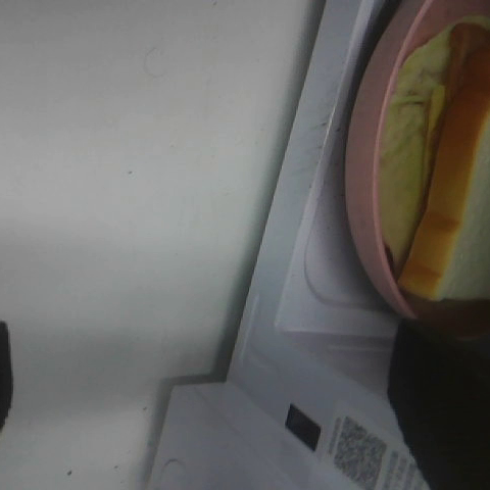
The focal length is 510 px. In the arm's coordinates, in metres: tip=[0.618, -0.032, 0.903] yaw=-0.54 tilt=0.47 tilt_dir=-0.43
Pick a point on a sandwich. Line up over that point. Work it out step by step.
Sandwich: pixel (478, 204)
Going straight down, the gripper lands at: (51, 199)
Error right in the image ≈ 0.192 m
Error up in the image ≈ -0.001 m
Image right, in the arm's axes = (cos(yaw), sin(yaw)) = (cos(-0.54), sin(-0.54)) = (0.858, -0.514)
Image up, in the arm's axes = (-sin(yaw), cos(yaw)) = (0.514, 0.858)
Move = error right × image right + error up × image up = 0.192 × (0.858, -0.514) + (-0.001) × (0.514, 0.858) = (0.164, -0.100) m
Goal = tip + move = (0.618, -0.032) + (0.164, -0.100) = (0.782, -0.132) m
Distance to move = √(0.164² + (-0.100)²) = 0.192 m
Lined up already (within 0.02 m)? 0.192 ≥ 0.02, so no
